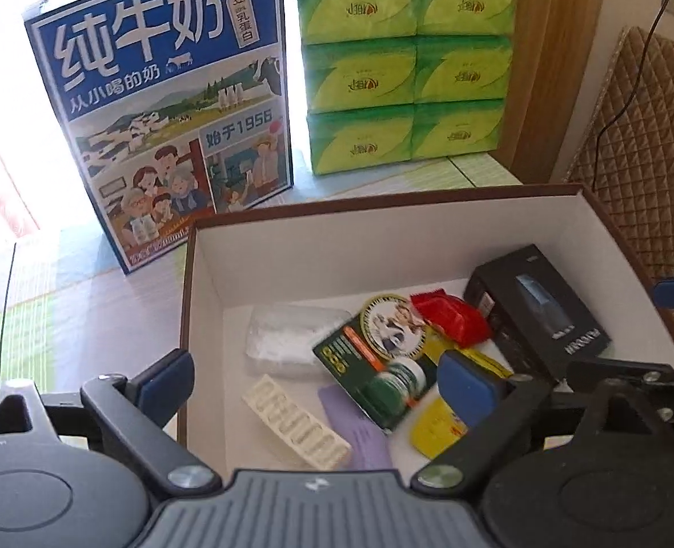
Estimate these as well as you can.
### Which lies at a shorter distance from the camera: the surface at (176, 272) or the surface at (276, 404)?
The surface at (276, 404)

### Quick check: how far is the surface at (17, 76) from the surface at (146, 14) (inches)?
43.1 in

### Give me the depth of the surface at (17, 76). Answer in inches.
35.4 in

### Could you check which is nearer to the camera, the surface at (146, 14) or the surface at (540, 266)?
The surface at (146, 14)

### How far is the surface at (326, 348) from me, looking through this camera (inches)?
12.9 in

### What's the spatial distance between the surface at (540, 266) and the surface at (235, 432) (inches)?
12.1 in

